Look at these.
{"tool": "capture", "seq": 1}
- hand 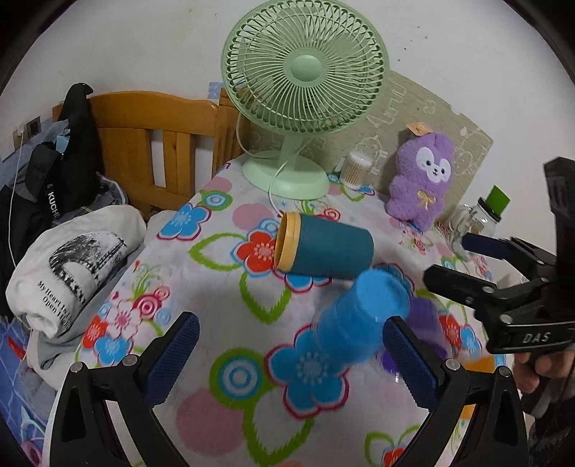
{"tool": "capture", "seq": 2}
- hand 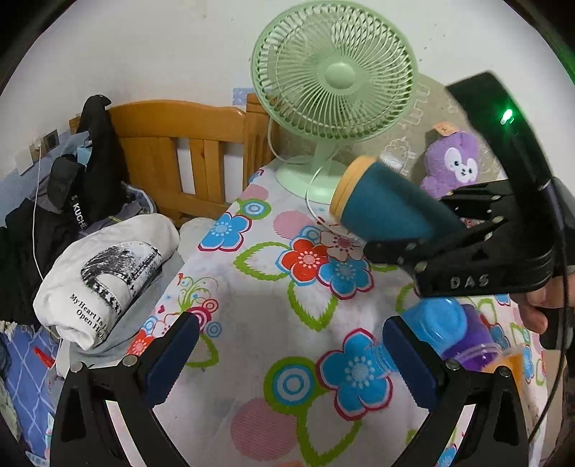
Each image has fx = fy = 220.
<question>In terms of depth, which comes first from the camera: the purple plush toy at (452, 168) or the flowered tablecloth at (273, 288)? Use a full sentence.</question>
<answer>Of the purple plush toy at (452, 168) and the flowered tablecloth at (273, 288), the camera is closer to the flowered tablecloth.</answer>
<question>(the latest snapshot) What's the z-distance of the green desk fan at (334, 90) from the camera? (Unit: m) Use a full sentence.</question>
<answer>Along the camera's viewing axis, the green desk fan at (334, 90) is 0.206 m out.</answer>
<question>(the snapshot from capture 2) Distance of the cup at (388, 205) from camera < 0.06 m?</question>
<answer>No</answer>
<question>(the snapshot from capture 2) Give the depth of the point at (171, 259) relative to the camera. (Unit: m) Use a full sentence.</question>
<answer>Looking through the camera, the point at (171, 259) is about 0.444 m away.</answer>
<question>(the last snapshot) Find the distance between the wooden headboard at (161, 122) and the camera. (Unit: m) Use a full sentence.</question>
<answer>From the look of it, the wooden headboard at (161, 122) is 0.454 m from the camera.</answer>
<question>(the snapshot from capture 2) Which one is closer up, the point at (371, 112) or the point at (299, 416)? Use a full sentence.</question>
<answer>Comparing the point at (371, 112) with the point at (299, 416), the nearer to the camera is the point at (299, 416).</answer>
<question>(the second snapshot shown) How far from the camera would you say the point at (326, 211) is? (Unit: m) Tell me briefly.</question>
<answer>The point at (326, 211) is at a depth of 0.357 m.</answer>
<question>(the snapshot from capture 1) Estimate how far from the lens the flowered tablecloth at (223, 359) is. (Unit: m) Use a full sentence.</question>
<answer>The depth at the flowered tablecloth at (223, 359) is 0.172 m.</answer>
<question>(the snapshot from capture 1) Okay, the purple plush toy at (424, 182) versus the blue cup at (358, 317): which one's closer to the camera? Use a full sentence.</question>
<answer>Between the purple plush toy at (424, 182) and the blue cup at (358, 317), the one that comes first in depth is the blue cup.</answer>
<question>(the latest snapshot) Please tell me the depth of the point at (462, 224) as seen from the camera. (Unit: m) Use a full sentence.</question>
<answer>From the look of it, the point at (462, 224) is 0.132 m from the camera.</answer>
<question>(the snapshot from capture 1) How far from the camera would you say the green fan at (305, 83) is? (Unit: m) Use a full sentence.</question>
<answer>The distance from the camera to the green fan at (305, 83) is 0.204 m.</answer>
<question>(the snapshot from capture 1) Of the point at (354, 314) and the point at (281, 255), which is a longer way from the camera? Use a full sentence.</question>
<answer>Ranking the point at (354, 314) and the point at (281, 255) by depth, the farther comes out as the point at (281, 255).</answer>
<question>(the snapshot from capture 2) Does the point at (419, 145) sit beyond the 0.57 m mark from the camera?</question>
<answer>No</answer>
